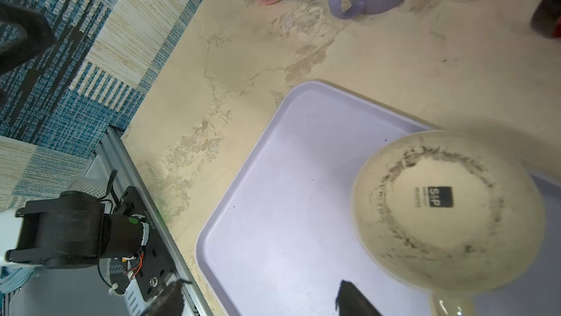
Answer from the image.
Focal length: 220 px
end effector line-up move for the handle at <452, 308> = right by 4.4 inches, down by 1.4 inches
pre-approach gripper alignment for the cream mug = right by 4.0 inches, up by 0.8 inches
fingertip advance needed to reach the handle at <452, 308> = 0.7 inches
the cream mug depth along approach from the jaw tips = 1.4 inches
